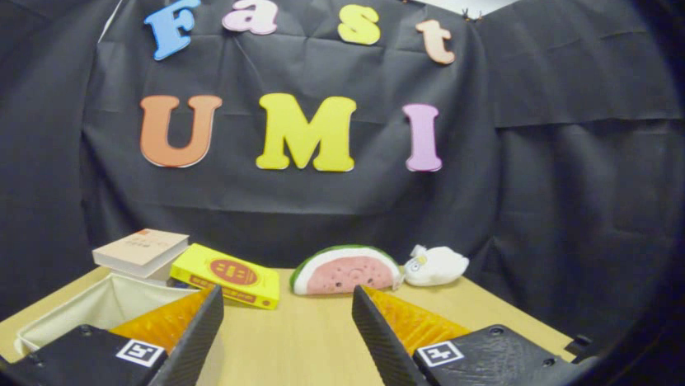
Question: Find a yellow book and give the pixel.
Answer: (226, 275)

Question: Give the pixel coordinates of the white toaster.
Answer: The camera can't see the white toaster from here.

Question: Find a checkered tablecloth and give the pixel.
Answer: I can't see the checkered tablecloth here.

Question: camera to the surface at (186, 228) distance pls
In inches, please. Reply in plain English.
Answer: From the viewpoint of this photo, the surface at (186, 228) is 33.7 inches away.

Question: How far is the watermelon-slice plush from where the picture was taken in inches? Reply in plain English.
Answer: The watermelon-slice plush lies at roughly 26.4 inches from the camera.

